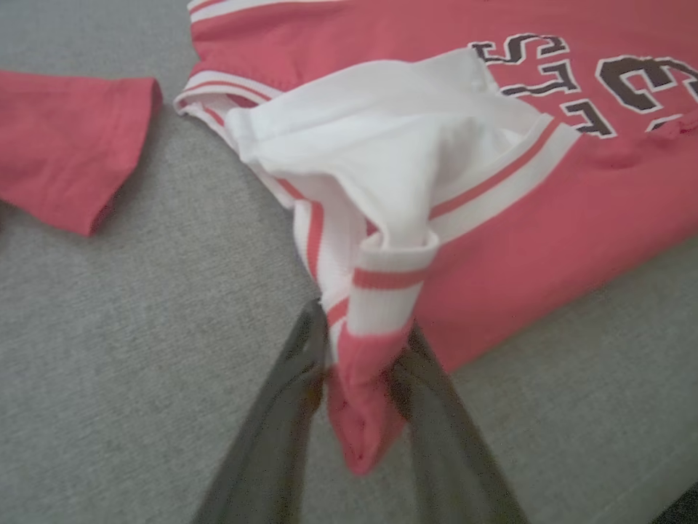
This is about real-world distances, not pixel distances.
Query: What distance separates point column 140, row 359 from point column 112, row 416?
Result: 1.9 centimetres.
Query: How far is point column 602, row 100 from me, looking through this camera?
Result: 18.2 centimetres.
Query: which is nearer, point column 680, row 146 or point column 92, row 60
Result: Point column 680, row 146.
Query: depth from camera for point column 142, row 192
Result: 14.6 centimetres.
Query: what depth is point column 140, row 359 at
Result: 11.6 centimetres.
